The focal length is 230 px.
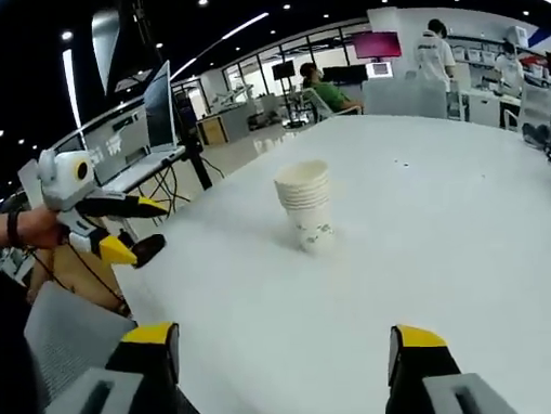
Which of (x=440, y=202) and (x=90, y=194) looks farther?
(x=440, y=202)

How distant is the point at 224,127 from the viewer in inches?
186.50

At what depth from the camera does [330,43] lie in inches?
173.33

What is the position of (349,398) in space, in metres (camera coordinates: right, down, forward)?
(0.066, 0.174, 0.145)

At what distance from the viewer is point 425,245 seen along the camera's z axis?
271 mm

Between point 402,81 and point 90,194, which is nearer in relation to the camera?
point 90,194

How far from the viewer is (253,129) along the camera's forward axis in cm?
535.8

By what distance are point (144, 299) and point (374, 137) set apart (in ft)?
2.617

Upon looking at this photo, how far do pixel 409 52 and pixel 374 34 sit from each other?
103.2 cm

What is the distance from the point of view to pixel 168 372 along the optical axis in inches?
2.45

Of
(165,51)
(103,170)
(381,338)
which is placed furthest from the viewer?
(103,170)

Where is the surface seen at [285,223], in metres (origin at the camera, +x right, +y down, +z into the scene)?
(0.018, 0.031, 0.416)

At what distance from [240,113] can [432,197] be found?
17.135 ft

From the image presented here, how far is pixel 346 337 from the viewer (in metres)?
0.203

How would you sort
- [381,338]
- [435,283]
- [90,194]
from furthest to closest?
[90,194] > [435,283] > [381,338]

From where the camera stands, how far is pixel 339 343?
20.0 centimetres

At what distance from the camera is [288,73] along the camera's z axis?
3.852m

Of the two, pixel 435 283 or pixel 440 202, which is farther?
pixel 440 202

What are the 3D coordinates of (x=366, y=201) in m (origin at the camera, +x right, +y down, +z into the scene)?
(0.171, -0.012, 0.405)

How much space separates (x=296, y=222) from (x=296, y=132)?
13.819ft

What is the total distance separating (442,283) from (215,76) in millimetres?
6821

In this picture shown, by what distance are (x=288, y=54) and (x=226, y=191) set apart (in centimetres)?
587.6

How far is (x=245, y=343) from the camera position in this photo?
0.752ft
